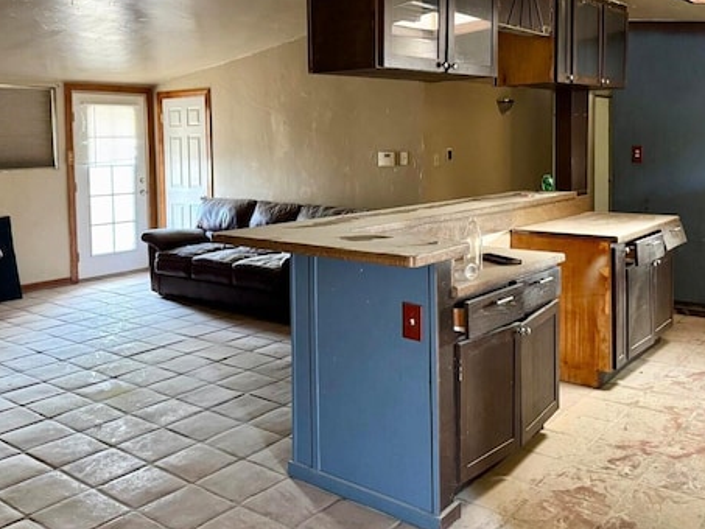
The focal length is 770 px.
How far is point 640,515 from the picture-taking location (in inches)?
111

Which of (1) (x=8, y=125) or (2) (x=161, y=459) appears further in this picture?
(1) (x=8, y=125)

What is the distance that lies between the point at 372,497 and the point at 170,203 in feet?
19.9

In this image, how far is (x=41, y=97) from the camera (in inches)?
288

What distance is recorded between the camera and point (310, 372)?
300 cm

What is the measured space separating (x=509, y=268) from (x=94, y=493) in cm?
186

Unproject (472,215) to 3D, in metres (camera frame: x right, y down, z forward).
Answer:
(0.64, -0.26, 4.14)

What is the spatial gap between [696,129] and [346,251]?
4165 millimetres

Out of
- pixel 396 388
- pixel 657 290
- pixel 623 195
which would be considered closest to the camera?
pixel 396 388

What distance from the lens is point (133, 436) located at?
11.8 ft

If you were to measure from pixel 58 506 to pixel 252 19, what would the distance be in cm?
417

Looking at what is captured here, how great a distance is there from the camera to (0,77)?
271 inches

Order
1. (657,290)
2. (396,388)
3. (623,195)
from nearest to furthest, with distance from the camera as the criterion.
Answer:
(396,388) → (657,290) → (623,195)

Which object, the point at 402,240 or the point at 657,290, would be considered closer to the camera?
the point at 402,240

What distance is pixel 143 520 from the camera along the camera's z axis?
9.10 feet

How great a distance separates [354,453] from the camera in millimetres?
2905

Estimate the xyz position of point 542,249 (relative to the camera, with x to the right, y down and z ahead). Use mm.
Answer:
(1060, -83, 4371)

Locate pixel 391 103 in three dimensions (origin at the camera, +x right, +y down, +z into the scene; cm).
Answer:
(32, -132, 635)

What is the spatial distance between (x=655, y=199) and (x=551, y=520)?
3.91 m

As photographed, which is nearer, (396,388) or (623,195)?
(396,388)

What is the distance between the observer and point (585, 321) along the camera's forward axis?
4.29m

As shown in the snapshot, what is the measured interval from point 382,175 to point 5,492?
13.8ft

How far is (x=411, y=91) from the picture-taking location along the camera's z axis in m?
6.22
